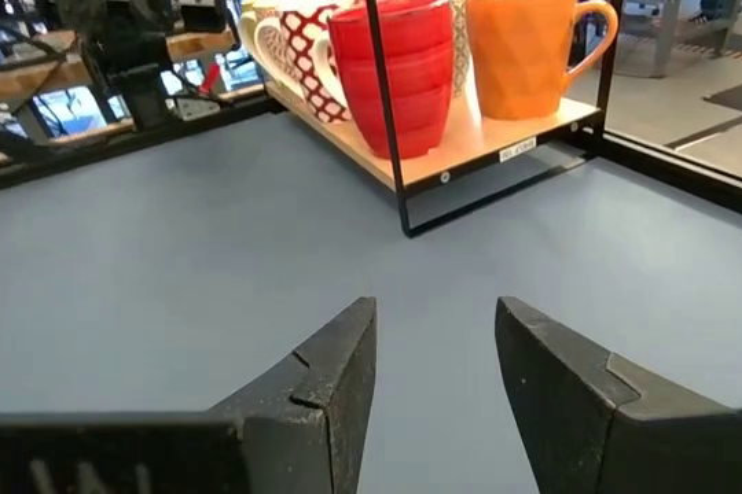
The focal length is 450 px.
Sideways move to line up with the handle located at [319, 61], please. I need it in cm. Left by 8.5 centimeters
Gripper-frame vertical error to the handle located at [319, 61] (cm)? Up by 7.2 centimeters
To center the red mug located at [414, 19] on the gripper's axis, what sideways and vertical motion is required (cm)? Left by 0.6 centimeters, up by 9.2 centimeters
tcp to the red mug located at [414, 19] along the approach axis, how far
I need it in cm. Roughly 21.3 centimeters
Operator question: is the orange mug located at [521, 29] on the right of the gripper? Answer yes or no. Yes
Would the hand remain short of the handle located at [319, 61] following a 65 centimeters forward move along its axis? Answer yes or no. No
